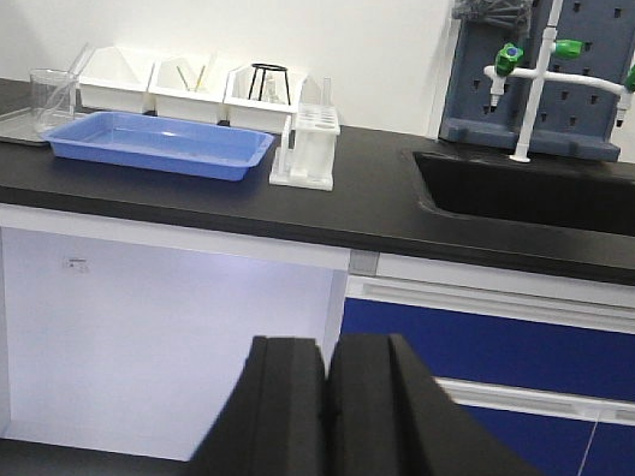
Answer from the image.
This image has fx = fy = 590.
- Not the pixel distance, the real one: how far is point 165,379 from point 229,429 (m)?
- 1.281m
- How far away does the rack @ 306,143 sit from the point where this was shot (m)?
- 0.911m
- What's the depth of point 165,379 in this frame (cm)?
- 129.8cm
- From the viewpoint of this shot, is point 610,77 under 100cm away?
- no
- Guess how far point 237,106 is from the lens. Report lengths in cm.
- 123.1cm
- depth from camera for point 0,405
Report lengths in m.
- 1.310m
